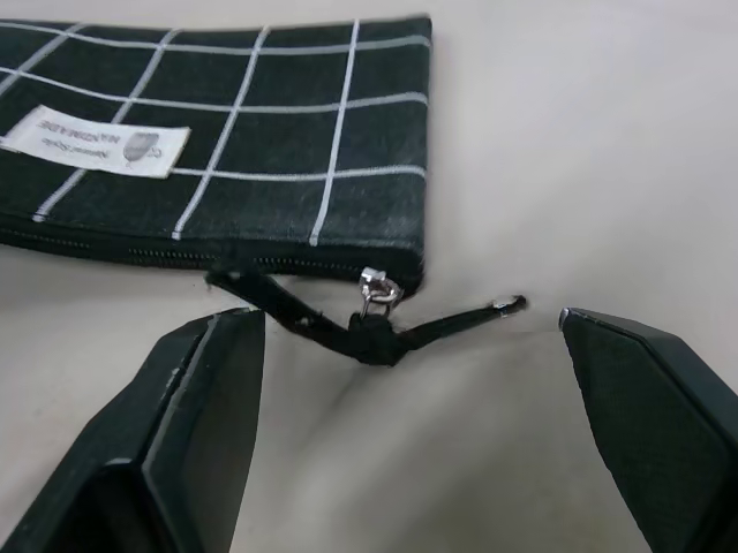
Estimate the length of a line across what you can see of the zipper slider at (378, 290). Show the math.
Physical size ≈ 1.1 cm
Endpoints: (361, 290), (402, 292)
Apparent size = √((402 - 361)² + (292 - 290)²) = 41 px
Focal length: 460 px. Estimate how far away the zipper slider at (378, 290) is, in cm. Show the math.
Distance = focal length × physical size / apparent size = 460 × 1.1 / 41 = 12.3 cm
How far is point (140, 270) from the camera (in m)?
0.141
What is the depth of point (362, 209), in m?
0.130
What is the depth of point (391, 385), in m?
0.116
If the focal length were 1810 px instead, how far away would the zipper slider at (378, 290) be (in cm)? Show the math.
Distance = focal length × physical size / apparent size = 1810 × 1.1 / 41 = 48.6 cm
